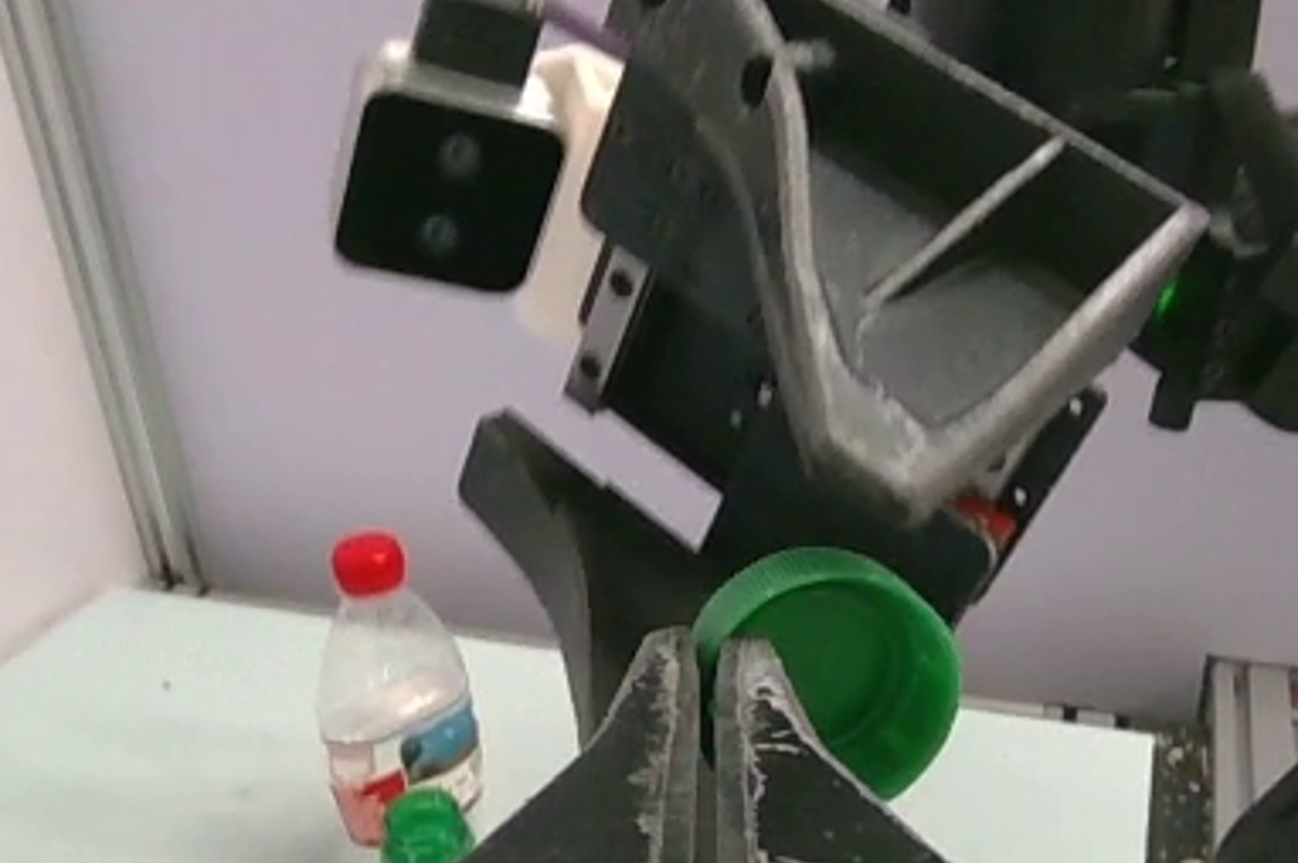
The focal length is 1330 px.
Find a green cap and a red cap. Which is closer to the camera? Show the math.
Green cap: pixel (871, 654), depth ≈ 15.1 cm
Red cap: pixel (365, 558), depth ≈ 59.1 cm
Depths: 15.1 < 59.1
Closer: green cap
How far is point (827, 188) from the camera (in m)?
0.186
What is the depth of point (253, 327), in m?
0.880
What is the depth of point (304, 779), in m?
0.725
